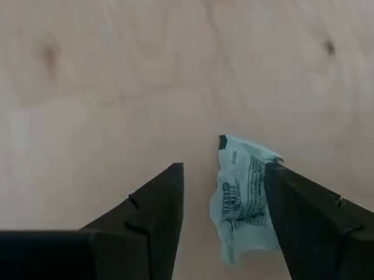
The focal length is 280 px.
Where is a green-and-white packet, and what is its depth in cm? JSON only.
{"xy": [243, 198], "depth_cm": 11.4}
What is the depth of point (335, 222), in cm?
6.2
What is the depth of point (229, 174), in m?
0.116
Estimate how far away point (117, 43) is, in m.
0.140
